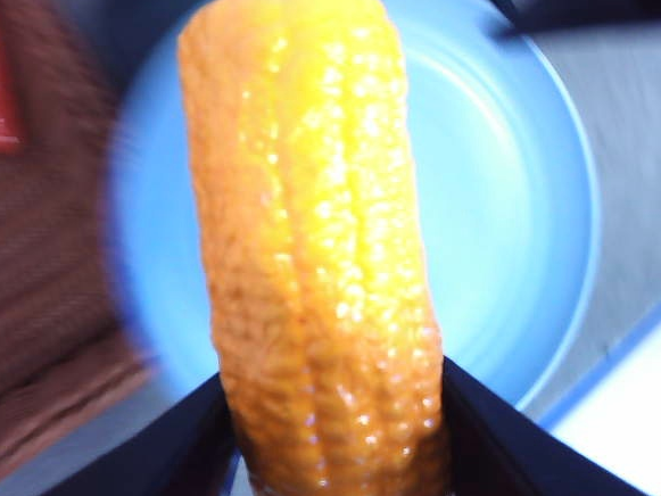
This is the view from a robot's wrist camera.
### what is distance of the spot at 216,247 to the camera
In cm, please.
approx. 8.8 cm

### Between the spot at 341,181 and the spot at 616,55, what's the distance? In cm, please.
approx. 43.6 cm

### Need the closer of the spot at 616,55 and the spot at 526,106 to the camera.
the spot at 526,106

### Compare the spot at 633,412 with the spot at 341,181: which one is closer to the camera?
the spot at 341,181

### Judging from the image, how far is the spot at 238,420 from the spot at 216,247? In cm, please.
approx. 3.2 cm

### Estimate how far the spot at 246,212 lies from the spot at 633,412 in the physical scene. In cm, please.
approx. 37.5 cm

